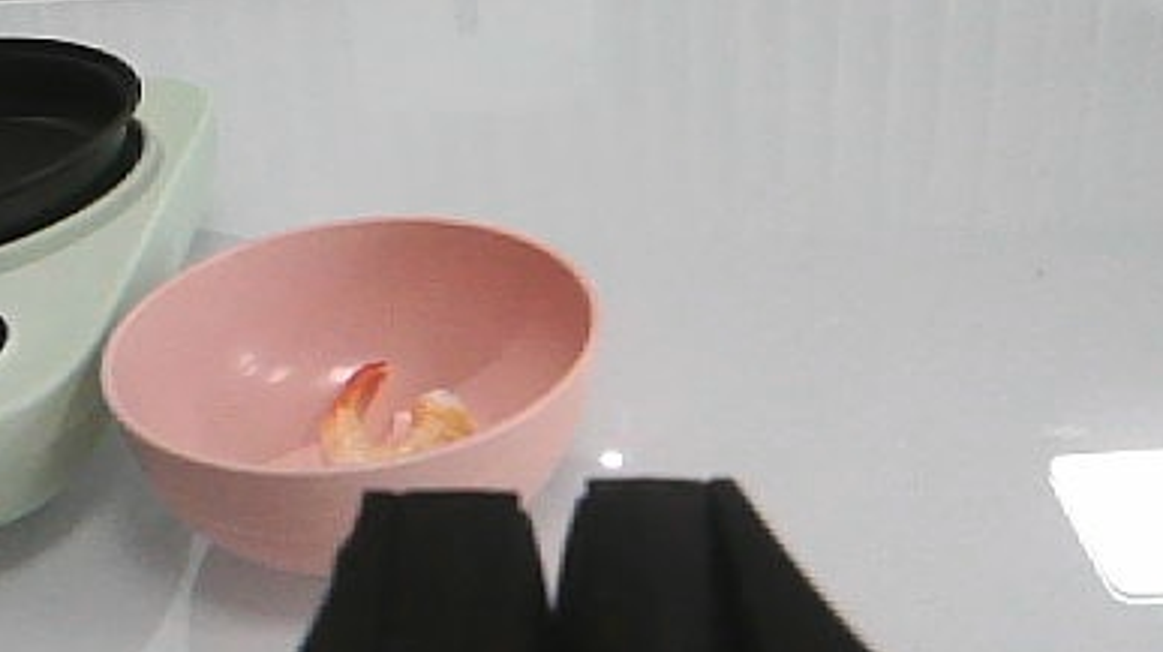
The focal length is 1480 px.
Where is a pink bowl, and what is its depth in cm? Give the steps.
Location: (220, 374)
Endpoints: (138, 461), (590, 295)
Apparent size = √((590 - 138)² + (461 - 295)²) = 482 px
Actual size ≈ 12.8 cm
Distance = focal length × actual size / apparent size = 1480 × 12.8 / 482 = 39.3 cm
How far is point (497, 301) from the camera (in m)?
0.445
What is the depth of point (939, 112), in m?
0.656
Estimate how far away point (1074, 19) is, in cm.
75.1
